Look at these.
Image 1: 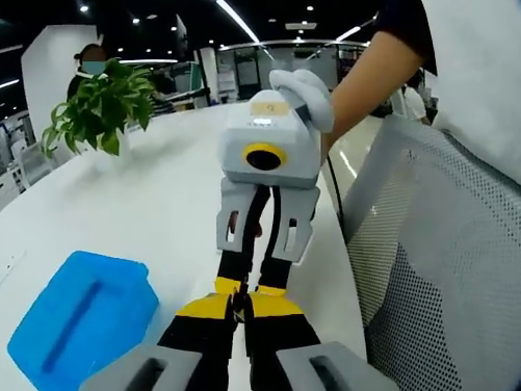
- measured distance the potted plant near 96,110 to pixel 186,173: 28.9 cm
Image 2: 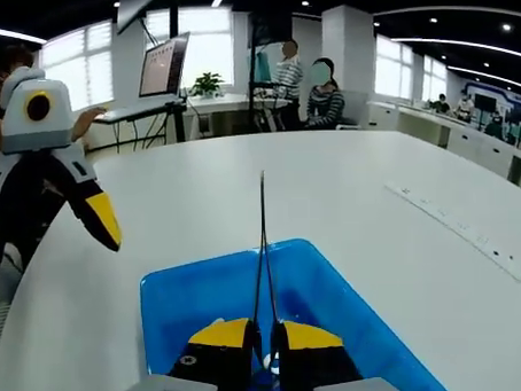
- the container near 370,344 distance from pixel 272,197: 26.2 cm
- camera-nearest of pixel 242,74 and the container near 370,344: The container near 370,344
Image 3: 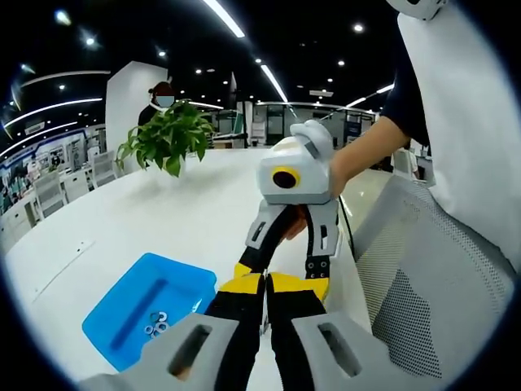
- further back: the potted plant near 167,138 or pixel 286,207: The potted plant near 167,138
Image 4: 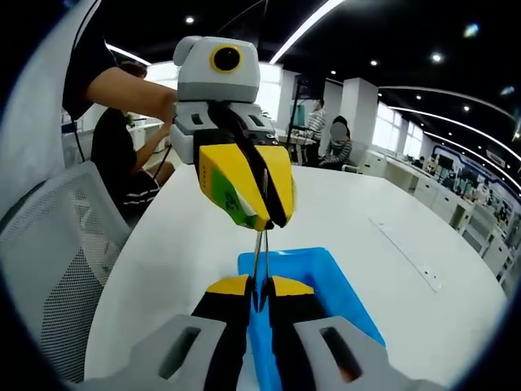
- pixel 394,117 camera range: 388.1 cm
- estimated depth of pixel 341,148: 200.9 cm
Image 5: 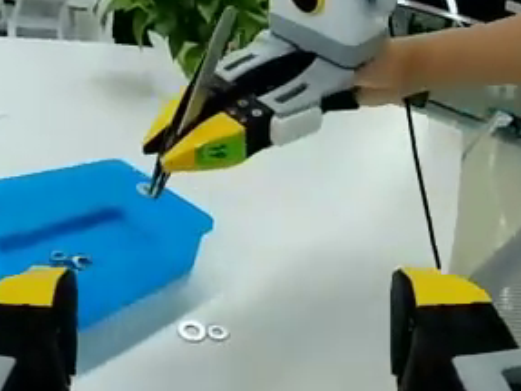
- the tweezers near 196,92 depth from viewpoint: 20.3 cm
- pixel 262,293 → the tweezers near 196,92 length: 18.3 cm
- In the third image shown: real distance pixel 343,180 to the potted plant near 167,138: 49.7 cm
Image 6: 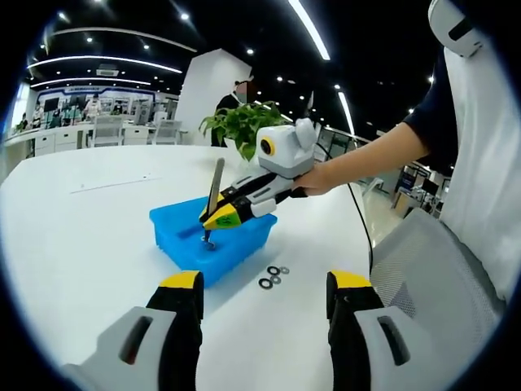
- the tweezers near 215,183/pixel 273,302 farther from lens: The tweezers near 215,183
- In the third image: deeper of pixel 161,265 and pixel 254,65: Pixel 254,65
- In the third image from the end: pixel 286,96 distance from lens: 385.4 cm
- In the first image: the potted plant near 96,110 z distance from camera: 39.8 cm
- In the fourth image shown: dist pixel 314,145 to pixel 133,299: 254.0 cm
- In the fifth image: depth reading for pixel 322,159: 69.3 cm
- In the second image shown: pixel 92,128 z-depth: 354.3 cm
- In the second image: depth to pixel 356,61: 354.7 cm
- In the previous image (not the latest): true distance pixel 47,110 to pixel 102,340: 43.1 cm
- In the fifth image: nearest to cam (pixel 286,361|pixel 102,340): Pixel 102,340
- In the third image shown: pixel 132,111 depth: 209.4 cm
